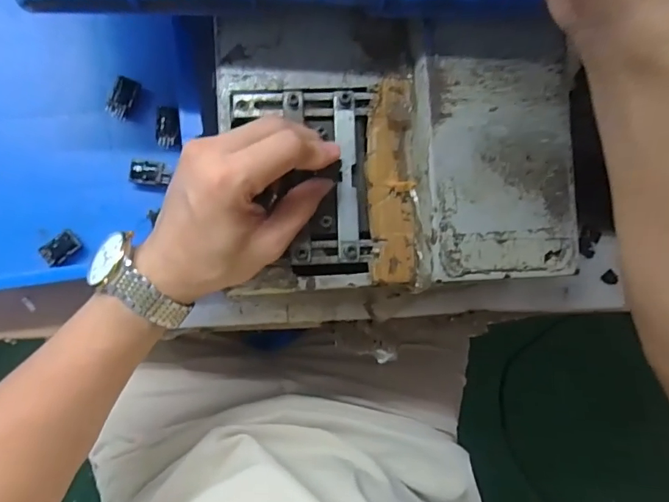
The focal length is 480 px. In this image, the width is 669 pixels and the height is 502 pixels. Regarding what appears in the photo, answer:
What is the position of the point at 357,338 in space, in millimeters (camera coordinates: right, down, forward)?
(19, 78, 428)

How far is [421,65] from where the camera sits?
34.0 centimetres

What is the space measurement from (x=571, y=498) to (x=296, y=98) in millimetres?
450

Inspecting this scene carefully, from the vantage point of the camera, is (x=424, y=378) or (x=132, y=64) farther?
(x=424, y=378)

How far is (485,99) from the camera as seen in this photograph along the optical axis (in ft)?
1.117

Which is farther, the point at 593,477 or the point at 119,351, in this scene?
the point at 593,477

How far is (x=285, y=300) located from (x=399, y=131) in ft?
0.564

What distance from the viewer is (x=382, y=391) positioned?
20.67 inches

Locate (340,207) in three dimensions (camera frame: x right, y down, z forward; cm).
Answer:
(0.4, -3.1, 33.5)

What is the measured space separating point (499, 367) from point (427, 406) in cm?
27.5

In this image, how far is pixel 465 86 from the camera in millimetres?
340

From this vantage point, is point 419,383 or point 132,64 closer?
point 132,64

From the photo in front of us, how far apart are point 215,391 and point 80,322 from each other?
7.65 inches

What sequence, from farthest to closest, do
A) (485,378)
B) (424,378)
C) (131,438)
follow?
(485,378) → (424,378) → (131,438)

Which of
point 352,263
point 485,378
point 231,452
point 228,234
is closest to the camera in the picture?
point 228,234

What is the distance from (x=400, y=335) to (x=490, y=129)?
7.56 inches

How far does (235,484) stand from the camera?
363 mm

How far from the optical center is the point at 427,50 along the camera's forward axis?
338 millimetres

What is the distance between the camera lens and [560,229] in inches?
13.60

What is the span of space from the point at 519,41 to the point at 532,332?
0.566 m

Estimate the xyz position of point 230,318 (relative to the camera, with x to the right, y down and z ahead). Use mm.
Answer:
(-91, 59, 410)

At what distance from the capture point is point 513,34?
0.344 m

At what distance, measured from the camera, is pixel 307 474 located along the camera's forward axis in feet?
1.227
